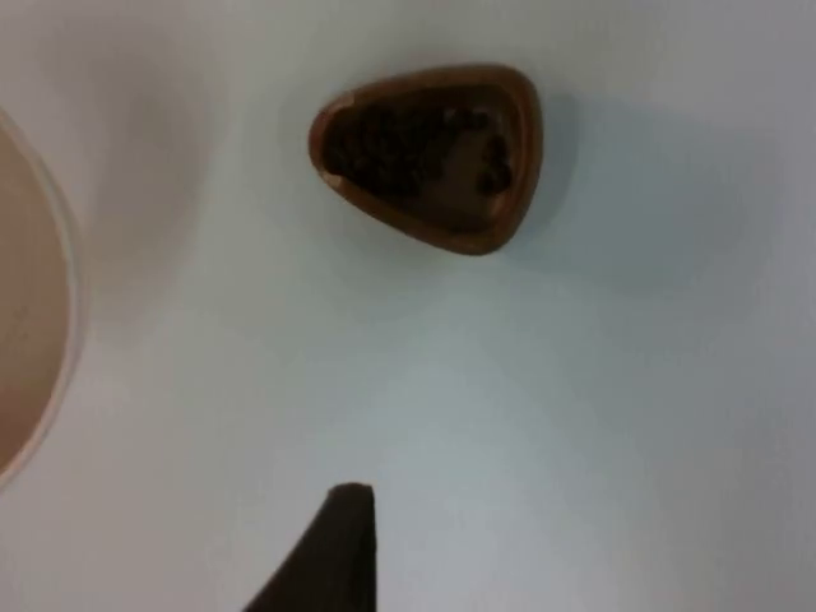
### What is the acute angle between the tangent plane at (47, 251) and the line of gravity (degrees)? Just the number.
89

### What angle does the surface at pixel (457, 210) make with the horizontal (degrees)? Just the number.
19

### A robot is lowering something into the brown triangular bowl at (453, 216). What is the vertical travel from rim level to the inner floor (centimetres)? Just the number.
1.7

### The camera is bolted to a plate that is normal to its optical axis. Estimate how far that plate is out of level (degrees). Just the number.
6

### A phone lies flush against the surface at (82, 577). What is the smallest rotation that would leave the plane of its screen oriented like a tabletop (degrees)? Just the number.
0

